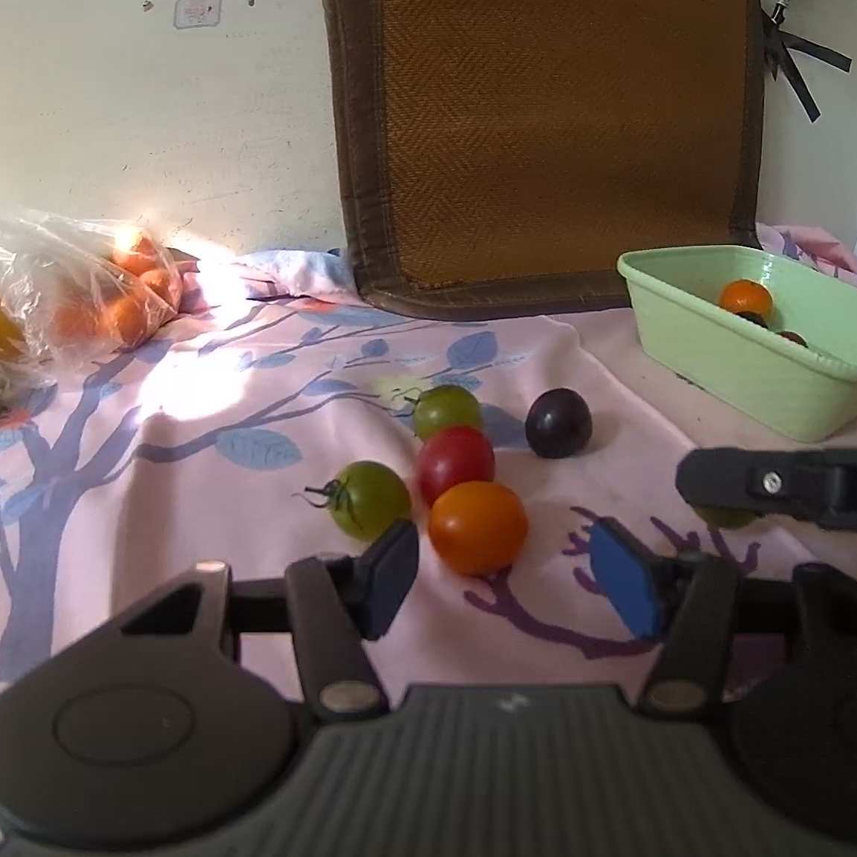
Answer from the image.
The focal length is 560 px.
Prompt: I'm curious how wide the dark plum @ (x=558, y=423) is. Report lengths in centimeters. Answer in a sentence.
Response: The real width of the dark plum @ (x=558, y=423) is roughly 2.7 centimeters.

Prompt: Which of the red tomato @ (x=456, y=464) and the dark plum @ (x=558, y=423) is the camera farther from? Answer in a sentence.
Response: Checking the red tomato @ (x=456, y=464) against the dark plum @ (x=558, y=423), the farther from the camera turns out to be the dark plum.

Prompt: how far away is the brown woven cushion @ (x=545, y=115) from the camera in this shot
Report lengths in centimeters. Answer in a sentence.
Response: The camera is separated from the brown woven cushion @ (x=545, y=115) by 36.8 centimeters.

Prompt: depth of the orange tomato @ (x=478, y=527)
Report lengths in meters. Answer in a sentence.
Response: The camera is separated from the orange tomato @ (x=478, y=527) by 0.161 meters.

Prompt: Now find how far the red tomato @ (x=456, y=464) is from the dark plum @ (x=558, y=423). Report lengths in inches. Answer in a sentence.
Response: The vector from the dark plum @ (x=558, y=423) to the red tomato @ (x=456, y=464) has a length of 2.0 inches.

